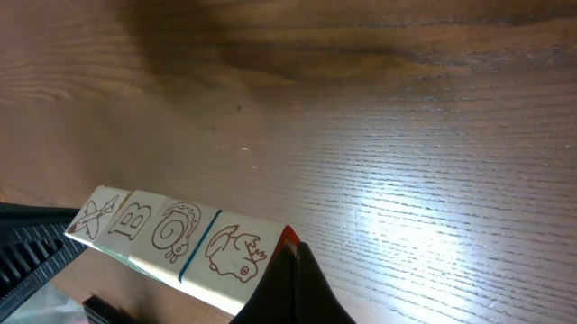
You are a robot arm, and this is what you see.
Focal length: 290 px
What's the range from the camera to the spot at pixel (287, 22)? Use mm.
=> 198mm
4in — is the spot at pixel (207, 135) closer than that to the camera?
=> no
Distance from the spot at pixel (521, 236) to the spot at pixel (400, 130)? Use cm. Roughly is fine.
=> 9cm
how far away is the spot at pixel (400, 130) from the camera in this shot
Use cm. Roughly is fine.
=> 18cm
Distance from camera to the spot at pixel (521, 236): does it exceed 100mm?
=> yes
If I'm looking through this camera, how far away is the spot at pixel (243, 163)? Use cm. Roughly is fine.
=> 26cm
